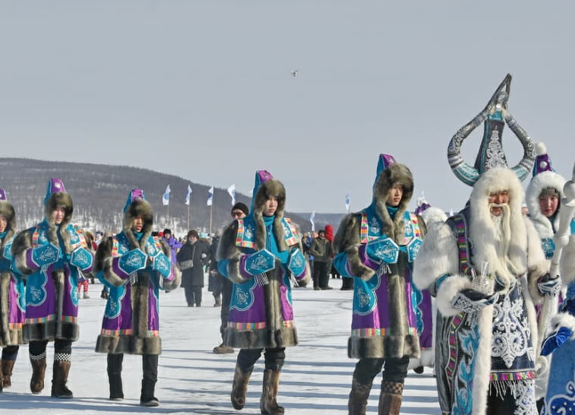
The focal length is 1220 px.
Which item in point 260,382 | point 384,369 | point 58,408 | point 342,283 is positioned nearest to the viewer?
point 384,369

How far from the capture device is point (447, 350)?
7670mm

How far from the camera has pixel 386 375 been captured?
28.7 feet

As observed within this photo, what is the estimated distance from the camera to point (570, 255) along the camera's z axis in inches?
316

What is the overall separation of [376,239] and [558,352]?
1.52 meters

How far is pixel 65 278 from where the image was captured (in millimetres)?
11705

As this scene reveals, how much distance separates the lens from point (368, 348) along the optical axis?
8.68 meters

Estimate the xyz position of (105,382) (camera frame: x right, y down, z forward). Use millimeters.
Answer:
(-1896, 1824, 12752)

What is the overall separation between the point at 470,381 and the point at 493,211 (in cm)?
107

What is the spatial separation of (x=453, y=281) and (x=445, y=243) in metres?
0.28

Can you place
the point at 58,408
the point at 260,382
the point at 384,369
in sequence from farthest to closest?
the point at 260,382, the point at 58,408, the point at 384,369

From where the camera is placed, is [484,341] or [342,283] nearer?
[484,341]

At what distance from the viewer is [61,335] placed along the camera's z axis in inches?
451

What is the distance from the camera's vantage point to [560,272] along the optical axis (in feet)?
26.8

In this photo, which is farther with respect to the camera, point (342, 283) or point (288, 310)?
point (342, 283)

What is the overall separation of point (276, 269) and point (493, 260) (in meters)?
3.03

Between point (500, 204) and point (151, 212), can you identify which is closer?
point (500, 204)

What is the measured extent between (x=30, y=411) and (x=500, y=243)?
492 centimetres

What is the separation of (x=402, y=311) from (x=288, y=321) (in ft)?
4.90

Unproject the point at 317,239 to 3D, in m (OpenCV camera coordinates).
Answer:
(0.92, 0.98, 36.80)

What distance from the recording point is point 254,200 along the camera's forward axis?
1026 centimetres

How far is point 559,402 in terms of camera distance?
26.2 feet

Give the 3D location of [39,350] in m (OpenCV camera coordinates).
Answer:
(-2.39, 1.39, 11.89)
